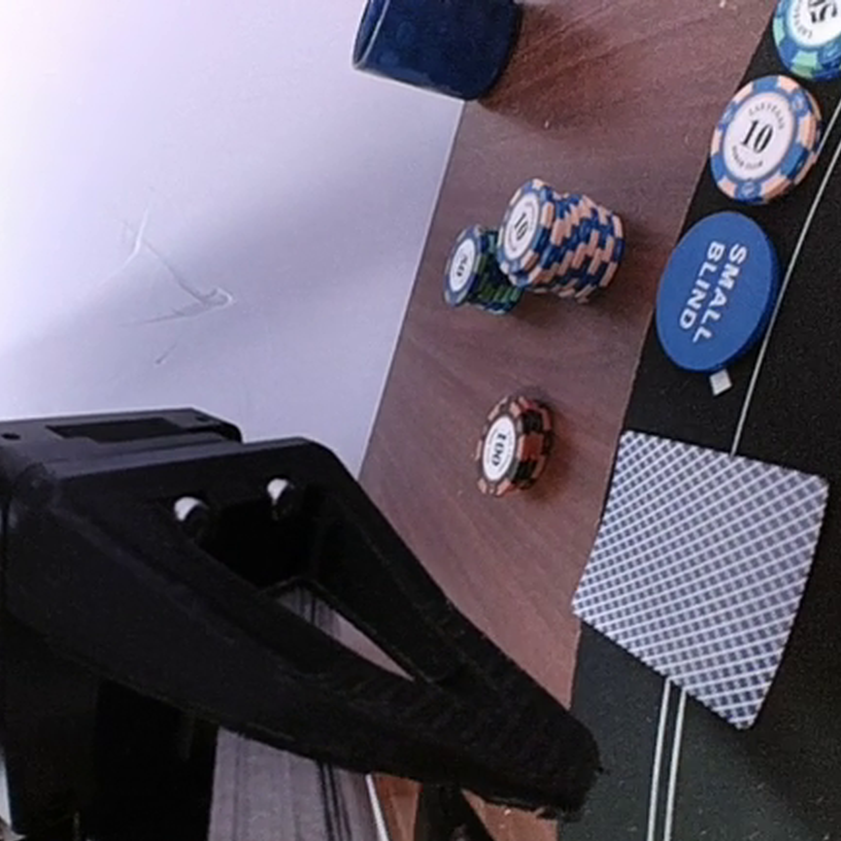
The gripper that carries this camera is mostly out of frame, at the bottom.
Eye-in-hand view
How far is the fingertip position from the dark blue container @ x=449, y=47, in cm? 39.9cm
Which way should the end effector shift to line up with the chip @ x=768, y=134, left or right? right
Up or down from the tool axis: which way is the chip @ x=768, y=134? up
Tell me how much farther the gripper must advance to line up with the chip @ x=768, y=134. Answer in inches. 4.0in
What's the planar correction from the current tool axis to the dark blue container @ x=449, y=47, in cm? 6.3cm to the right, 17.9cm up
